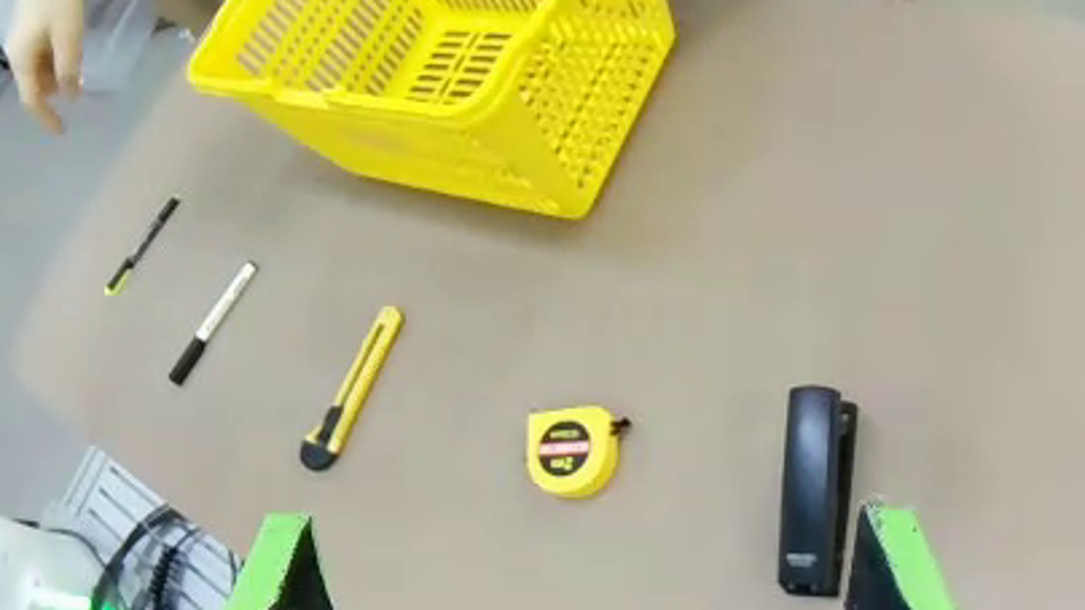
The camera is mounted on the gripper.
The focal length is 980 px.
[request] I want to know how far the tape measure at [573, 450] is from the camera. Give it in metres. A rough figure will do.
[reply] 0.62 metres
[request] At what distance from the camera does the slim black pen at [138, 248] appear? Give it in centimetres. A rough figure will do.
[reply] 101 centimetres
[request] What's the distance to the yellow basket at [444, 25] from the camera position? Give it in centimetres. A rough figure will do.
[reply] 93 centimetres
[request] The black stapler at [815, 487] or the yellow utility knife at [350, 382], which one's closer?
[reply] The black stapler
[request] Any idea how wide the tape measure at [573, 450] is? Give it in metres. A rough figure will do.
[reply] 0.06 metres
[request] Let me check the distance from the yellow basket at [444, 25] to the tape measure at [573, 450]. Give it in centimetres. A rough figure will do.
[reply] 48 centimetres
